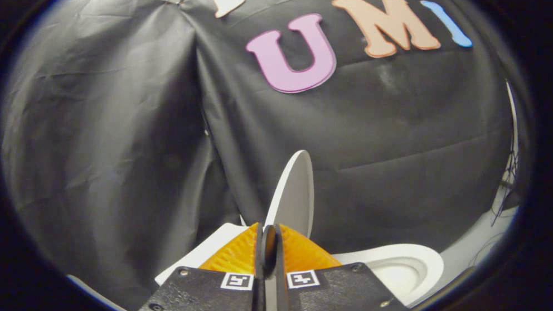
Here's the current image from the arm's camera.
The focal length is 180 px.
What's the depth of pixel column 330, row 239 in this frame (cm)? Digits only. 57.4
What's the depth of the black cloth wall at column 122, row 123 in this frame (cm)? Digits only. 29.7
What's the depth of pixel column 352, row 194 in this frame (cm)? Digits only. 53.0
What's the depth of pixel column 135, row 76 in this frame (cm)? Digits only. 34.6
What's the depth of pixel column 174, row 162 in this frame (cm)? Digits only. 39.0
